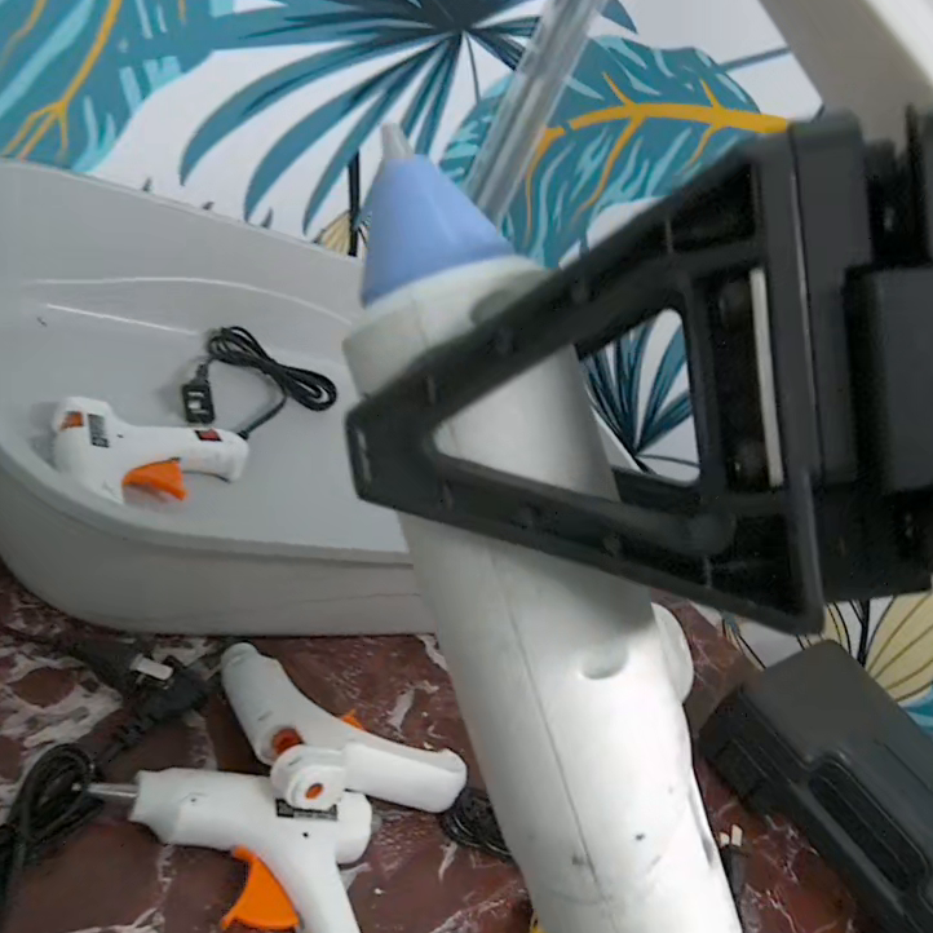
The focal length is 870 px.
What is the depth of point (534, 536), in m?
0.142
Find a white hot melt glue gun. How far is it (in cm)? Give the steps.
Pixel: (106, 452)
Edges: (52, 438), (227, 480)
Span in the image = √((227 − 52)² + (480 − 438)²) = 180 px
Physical span ≈ 10.3 cm
Depth = focal length × physical span ÷ span in the image = 870 × 10.3 ÷ 180 = 49.8 cm
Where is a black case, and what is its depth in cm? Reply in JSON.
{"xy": [812, 743], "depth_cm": 59.0}
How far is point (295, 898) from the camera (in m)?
0.368
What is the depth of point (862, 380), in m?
0.117
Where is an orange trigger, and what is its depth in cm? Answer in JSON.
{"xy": [261, 910], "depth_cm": 36.2}
